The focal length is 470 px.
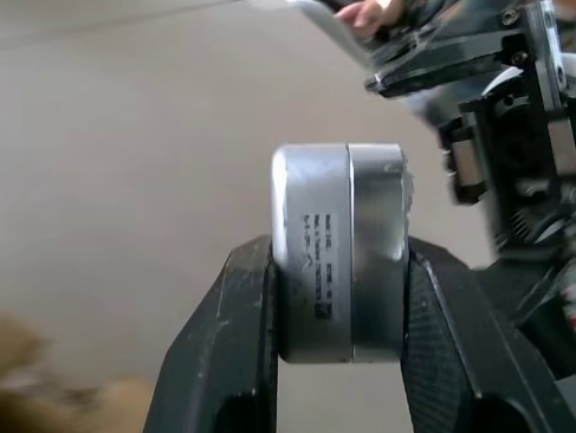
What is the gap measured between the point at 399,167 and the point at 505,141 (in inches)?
4.43

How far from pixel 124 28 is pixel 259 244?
33.9 cm

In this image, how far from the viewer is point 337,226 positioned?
0.081m

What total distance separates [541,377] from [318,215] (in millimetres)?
40

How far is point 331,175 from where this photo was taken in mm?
81

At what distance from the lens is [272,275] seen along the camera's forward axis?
78mm

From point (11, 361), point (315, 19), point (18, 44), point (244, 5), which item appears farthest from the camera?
point (315, 19)

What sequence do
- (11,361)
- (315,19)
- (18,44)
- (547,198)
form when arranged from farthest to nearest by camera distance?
(315,19) > (18,44) > (547,198) > (11,361)

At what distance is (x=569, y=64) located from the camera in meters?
0.168

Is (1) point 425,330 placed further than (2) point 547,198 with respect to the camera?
No

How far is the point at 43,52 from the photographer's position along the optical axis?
0.964ft

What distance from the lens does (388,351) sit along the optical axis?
82mm

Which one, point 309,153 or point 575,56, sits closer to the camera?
point 309,153

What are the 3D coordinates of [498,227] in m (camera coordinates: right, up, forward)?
(0.080, -0.004, 0.179)

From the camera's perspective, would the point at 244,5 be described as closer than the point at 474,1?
Yes

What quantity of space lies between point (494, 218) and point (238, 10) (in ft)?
1.414

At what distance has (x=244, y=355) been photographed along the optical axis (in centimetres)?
6.2

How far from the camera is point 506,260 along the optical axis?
0.173 metres

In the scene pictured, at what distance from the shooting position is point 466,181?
192 millimetres

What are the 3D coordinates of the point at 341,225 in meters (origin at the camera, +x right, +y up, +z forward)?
(0.009, -0.002, 0.081)

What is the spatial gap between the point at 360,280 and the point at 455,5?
3.479ft

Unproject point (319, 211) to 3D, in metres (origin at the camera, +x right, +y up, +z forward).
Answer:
(0.005, 0.001, 0.081)

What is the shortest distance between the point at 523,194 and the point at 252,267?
0.442 ft
